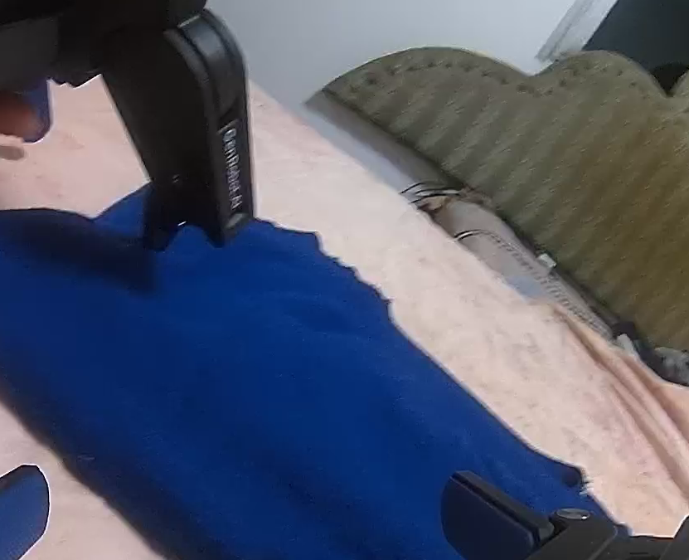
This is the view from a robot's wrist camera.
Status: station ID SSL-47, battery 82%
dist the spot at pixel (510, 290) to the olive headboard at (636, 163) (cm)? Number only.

96.1

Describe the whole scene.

A piece of blue fabric is spread out on a pale pinkish surface that looks like a bed. Black gripper parts show at the top left and along the bottom edge. Behind the bed are an olive padded headboard, a pale wall and some cables.

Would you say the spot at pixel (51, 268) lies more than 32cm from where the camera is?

no

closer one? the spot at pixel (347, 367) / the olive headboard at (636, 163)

spot at pixel (347, 367)

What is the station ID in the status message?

SSL-47

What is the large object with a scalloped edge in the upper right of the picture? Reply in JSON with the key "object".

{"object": "headboard"}

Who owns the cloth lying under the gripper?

Can't tell from the photo.

